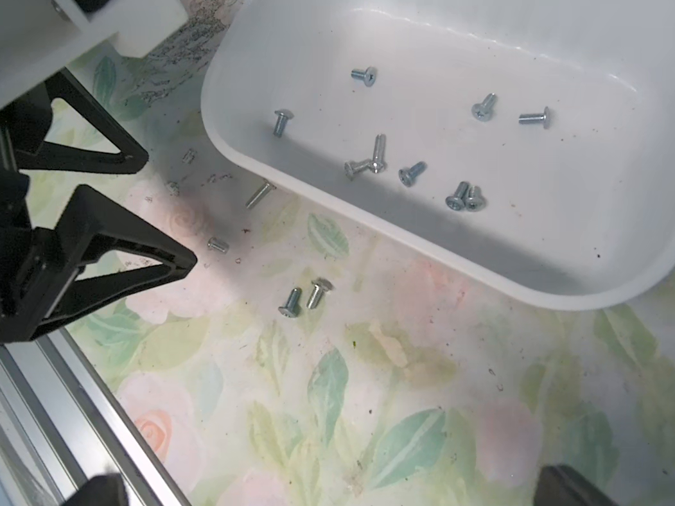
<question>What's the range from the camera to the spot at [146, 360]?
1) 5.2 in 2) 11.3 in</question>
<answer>2)</answer>
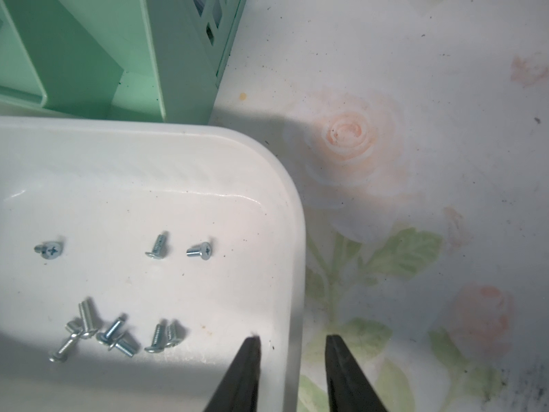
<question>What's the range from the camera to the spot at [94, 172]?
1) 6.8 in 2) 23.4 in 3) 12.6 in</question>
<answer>1)</answer>
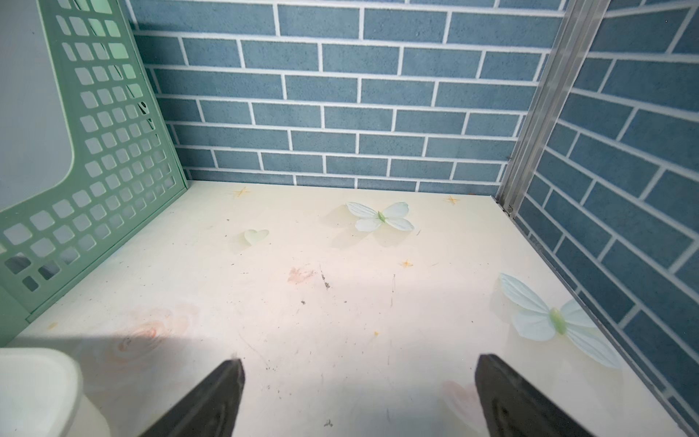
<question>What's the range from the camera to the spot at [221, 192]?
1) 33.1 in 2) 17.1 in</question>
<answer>2)</answer>
